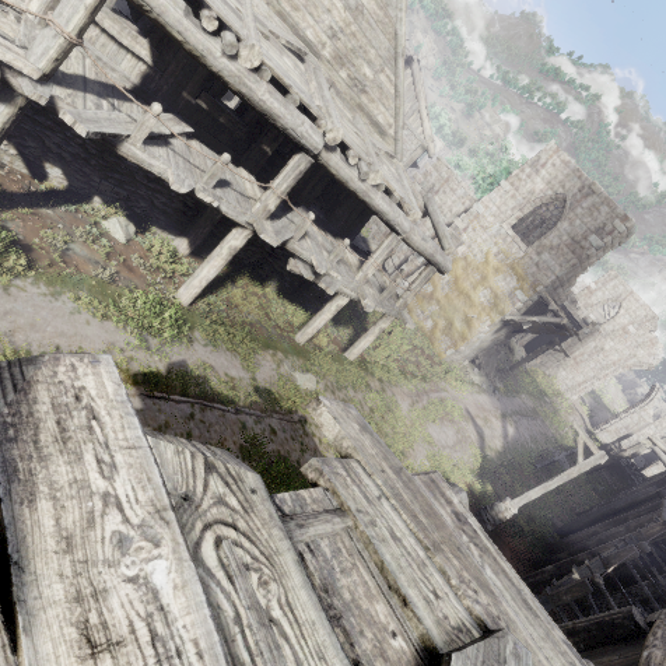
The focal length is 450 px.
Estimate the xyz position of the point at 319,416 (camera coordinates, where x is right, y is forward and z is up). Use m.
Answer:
(-0.08, 3.26, -0.60)

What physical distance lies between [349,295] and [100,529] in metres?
12.3

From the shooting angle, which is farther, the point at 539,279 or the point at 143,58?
the point at 539,279

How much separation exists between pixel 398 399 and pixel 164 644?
16.0 meters

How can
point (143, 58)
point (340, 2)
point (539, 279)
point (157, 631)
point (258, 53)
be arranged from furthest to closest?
point (539, 279)
point (340, 2)
point (143, 58)
point (258, 53)
point (157, 631)

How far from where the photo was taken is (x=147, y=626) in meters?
1.29

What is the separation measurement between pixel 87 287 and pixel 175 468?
8475 mm

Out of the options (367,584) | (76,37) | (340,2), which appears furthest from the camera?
(340,2)

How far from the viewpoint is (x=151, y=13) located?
710 centimetres

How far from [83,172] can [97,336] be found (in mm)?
4410

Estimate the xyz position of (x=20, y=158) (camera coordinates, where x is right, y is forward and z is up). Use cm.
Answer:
(-654, 976, 368)

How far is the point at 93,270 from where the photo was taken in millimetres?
9698

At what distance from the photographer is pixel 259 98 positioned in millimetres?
8542

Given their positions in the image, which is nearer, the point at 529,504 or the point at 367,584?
the point at 367,584

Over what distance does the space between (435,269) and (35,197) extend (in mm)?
10994

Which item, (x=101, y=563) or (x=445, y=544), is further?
(x=445, y=544)

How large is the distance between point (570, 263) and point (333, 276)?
47.5 feet

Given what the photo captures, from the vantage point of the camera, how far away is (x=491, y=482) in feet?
60.5

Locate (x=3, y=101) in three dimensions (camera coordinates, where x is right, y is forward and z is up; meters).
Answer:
(-5.00, 7.08, 3.55)

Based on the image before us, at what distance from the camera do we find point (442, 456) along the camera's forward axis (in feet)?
53.8

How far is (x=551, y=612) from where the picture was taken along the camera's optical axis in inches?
589

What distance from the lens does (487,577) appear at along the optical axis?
282 cm

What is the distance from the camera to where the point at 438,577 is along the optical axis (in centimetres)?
244
